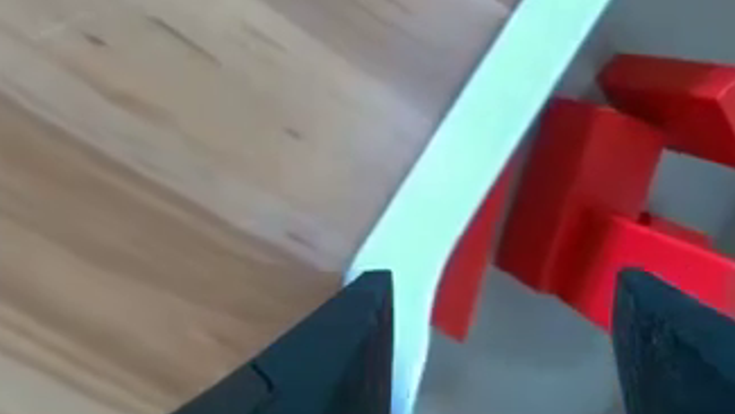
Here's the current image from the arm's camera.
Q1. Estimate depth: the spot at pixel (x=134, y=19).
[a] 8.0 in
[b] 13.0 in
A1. [a]

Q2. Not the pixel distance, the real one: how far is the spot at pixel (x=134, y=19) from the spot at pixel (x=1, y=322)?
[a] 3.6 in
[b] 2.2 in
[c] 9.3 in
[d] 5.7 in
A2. [a]

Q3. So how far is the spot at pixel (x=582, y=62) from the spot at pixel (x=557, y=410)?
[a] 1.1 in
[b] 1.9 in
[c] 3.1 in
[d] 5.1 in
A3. [d]

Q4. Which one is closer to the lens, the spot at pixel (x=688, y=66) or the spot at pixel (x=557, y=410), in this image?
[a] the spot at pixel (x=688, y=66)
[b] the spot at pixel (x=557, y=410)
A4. [a]

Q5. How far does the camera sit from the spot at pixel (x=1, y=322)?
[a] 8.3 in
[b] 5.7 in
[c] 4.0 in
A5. [a]

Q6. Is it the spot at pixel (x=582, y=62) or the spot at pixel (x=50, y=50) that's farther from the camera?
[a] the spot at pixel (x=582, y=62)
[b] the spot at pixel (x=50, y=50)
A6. [a]

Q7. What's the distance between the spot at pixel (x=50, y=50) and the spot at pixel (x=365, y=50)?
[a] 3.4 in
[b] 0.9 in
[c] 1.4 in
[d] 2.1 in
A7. [a]

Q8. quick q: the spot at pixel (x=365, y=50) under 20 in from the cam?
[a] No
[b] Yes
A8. [b]

